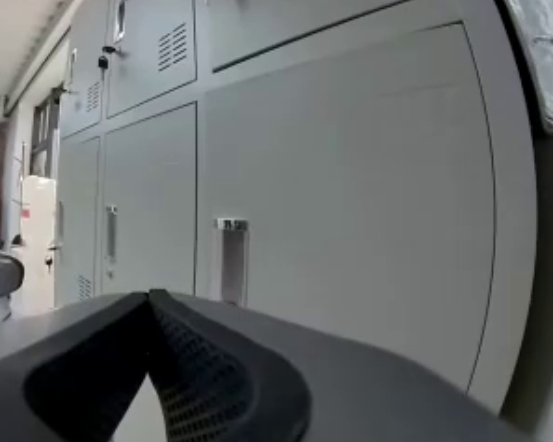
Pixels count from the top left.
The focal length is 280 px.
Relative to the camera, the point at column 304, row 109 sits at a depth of 0.27 meters.
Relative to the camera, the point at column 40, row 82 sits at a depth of 2.21 meters.
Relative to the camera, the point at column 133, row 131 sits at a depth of 0.42 meters.
